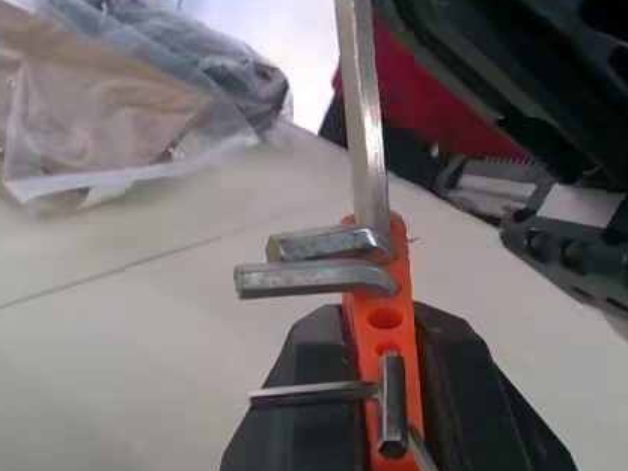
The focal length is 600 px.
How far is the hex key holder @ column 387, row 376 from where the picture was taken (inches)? Around 2.6 inches.
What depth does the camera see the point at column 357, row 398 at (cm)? It's 6.6 centimeters away.
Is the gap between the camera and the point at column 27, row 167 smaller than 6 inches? no
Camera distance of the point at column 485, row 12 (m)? Maybe 0.080 meters.
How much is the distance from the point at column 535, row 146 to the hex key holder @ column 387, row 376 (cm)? 5.8 centimeters
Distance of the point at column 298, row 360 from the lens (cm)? The point at column 298, row 360 sits about 7.3 centimeters away.
